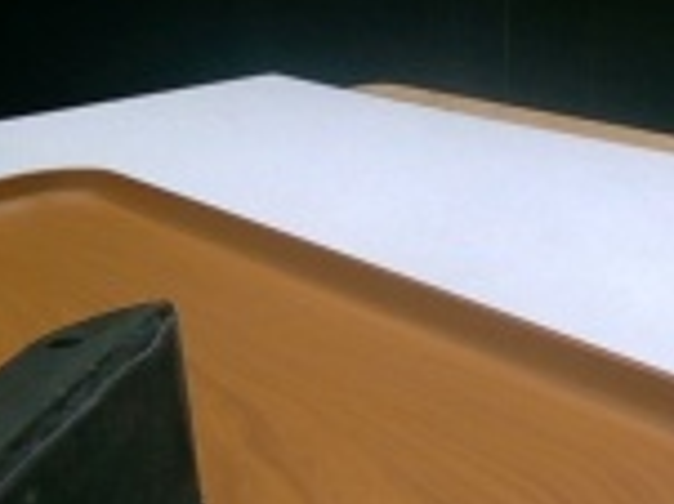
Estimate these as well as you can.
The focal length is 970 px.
Tell me if the tray seen at (345, 385) is nearer to the camera than 40 centimeters. Answer yes or no.
Yes

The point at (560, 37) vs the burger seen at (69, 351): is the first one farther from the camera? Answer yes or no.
I don't see the burger anywhere in the frame.

